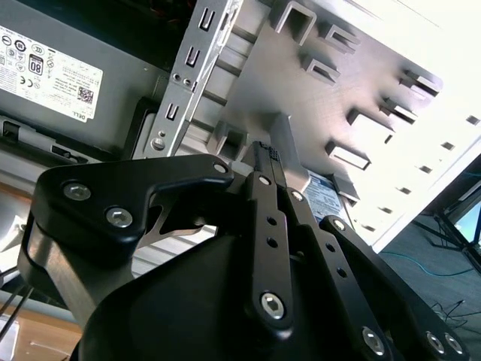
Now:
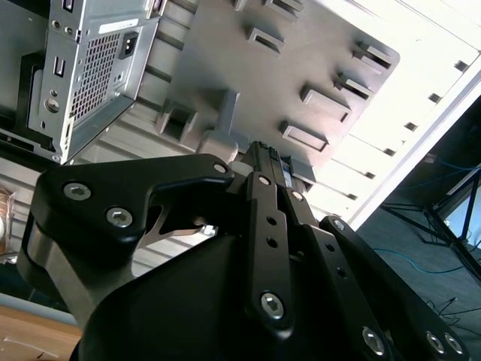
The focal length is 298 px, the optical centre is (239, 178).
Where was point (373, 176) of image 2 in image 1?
[409, 191]
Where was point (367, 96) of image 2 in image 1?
[412, 121]
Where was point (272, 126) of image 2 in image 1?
[319, 147]
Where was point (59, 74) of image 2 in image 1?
[171, 117]
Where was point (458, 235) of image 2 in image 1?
[469, 240]
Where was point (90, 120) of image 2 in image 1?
hidden
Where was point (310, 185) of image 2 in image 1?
[354, 202]
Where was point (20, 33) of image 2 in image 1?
[135, 81]
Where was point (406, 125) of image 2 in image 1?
[443, 145]
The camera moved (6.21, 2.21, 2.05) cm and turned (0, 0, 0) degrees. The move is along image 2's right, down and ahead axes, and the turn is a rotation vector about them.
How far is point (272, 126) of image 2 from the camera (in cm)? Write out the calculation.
Same point in image 1: (319, 147)
Lens distortion: small
With the camera's turn undone = (319, 147) rotated by (0, 0, 0) degrees = (319, 147)
Parallax in x = 319 - 272 = 47 px
Pixels from centre = 319 - 239 = 80 px
Depth = (focal length * move right - pixels from centre * move ahead) / parallax = (298 * 6.21 - 80 * 2.05) / 47 = (1850.58 - 164) / 47 = 1686.58 / 47 = 35.9 cm
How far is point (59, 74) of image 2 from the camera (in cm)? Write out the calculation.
Same point in image 1: (171, 117)
Lens distortion: small
With the camera's turn undone = (171, 117) rotated by (0, 0, 0) degrees = (171, 117)
Parallax in x = 171 - 59 = 112 px
Pixels from centre = 171 - 239 = -68 px
Depth = (focal length * move right - pixels from centre * move ahead) / parallax = (298 * 6.21 - (-68) * 2.05) / 112 = (1850.58 - (-139.4)) / 112 = 1989.98 / 112 = 17.8 cm
